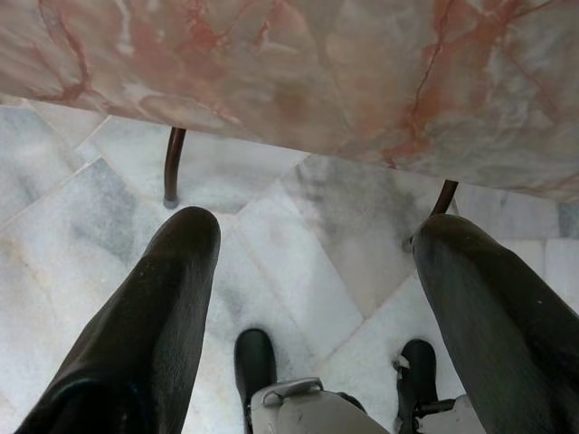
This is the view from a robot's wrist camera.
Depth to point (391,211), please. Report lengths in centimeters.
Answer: 73.5
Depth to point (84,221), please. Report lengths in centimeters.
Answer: 64.5
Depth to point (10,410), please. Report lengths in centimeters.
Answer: 57.6
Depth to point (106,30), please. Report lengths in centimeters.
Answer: 31.0
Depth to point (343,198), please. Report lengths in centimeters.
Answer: 72.3
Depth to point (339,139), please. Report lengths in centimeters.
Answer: 44.2
